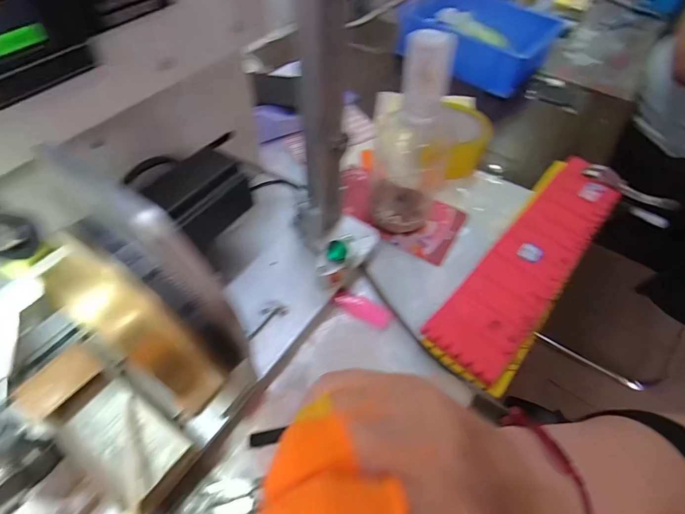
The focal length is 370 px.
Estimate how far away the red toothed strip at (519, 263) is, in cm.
40.9
